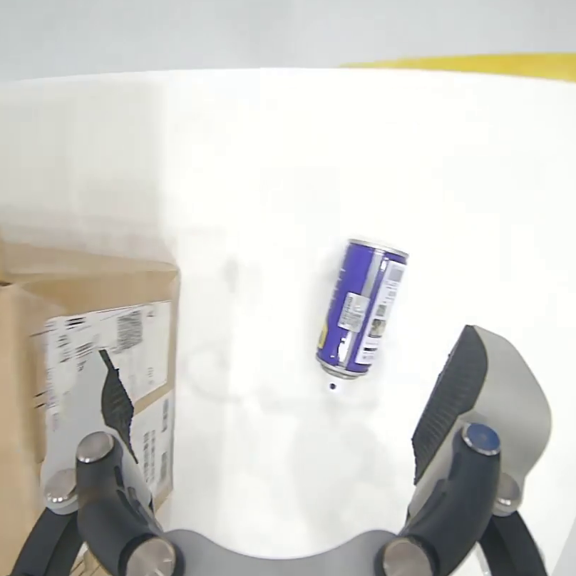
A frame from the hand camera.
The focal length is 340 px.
the blue can real width	4 centimetres
the blue can maximum length	10 centimetres
estimated depth of the blue can	23 centimetres
